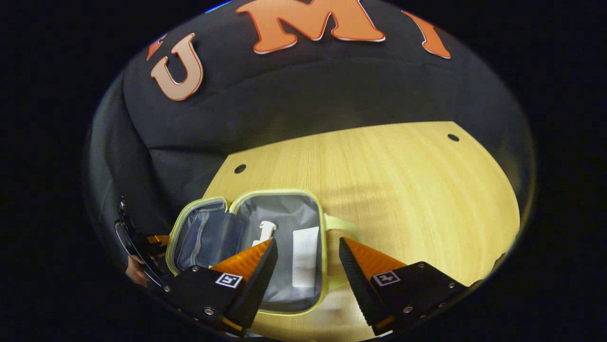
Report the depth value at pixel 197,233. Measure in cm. 29.7
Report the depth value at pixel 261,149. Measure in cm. 60.3
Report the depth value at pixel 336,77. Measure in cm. 34.0
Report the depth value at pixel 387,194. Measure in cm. 32.4
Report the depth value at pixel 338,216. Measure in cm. 32.1
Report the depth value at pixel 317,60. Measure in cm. 29.4
